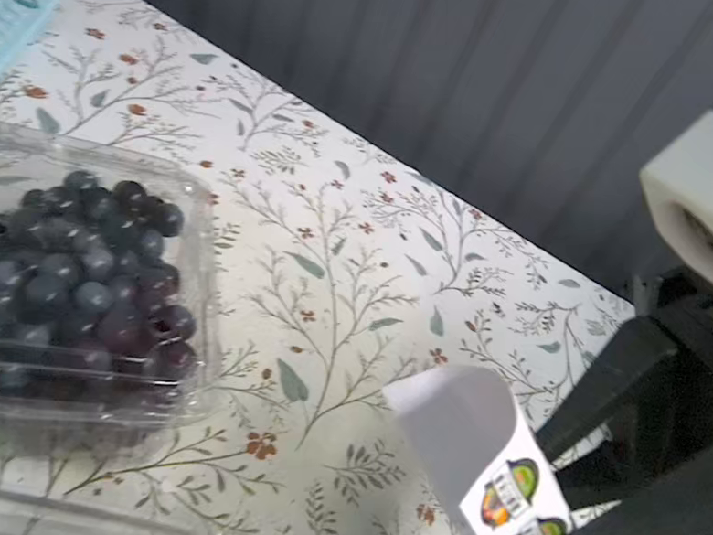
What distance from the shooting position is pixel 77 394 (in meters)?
0.255

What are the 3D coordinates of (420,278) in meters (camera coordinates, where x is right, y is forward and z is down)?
(0.054, 0.517, 0.011)

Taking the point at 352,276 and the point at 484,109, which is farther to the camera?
the point at 484,109

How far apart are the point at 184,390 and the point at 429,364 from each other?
0.215 m

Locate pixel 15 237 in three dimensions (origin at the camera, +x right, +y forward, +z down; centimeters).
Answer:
(-16.3, 29.8, -1.2)

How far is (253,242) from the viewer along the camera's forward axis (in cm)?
46.5

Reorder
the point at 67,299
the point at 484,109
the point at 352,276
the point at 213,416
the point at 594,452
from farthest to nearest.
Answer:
the point at 484,109, the point at 352,276, the point at 213,416, the point at 67,299, the point at 594,452

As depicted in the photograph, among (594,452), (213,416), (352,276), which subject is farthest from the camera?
(352,276)

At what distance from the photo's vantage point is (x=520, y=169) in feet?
2.205

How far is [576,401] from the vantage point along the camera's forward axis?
0.188 metres

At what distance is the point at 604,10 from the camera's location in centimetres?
58.0

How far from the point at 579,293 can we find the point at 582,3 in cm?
24.9

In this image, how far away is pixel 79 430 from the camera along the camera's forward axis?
263 mm

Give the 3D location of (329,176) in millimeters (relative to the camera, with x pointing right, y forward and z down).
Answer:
(-24, 569, -74)

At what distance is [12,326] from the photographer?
0.269 meters

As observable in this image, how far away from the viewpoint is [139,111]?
1.718 feet

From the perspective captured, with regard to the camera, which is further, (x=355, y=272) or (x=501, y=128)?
(x=501, y=128)

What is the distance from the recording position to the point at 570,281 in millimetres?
612

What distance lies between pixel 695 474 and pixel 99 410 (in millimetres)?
221

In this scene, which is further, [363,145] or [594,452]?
[363,145]

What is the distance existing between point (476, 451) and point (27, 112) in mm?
443

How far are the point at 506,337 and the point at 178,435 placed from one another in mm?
287

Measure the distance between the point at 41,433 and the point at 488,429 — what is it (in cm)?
24.2
